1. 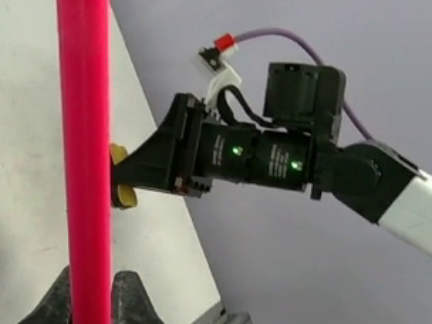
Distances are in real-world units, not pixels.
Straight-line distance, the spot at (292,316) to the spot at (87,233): 33 inches.
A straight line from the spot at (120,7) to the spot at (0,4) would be 13 inches long.
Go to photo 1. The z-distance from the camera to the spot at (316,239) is 34 inches.
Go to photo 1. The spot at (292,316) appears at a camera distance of 34 inches.
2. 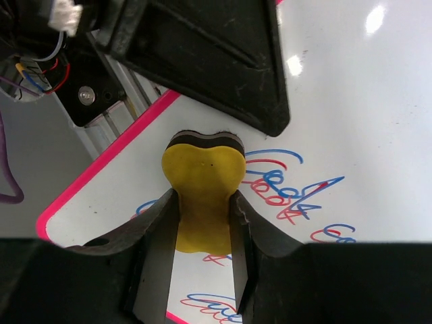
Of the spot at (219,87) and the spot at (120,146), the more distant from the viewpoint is the spot at (120,146).
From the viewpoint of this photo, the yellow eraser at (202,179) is 5 inches away.
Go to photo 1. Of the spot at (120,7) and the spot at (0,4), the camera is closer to the spot at (0,4).
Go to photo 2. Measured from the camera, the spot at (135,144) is 6 inches away.
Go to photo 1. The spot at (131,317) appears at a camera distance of 4 inches.
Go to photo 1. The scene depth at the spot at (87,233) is 3 inches.
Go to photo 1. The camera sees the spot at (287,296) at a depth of 34 inches.
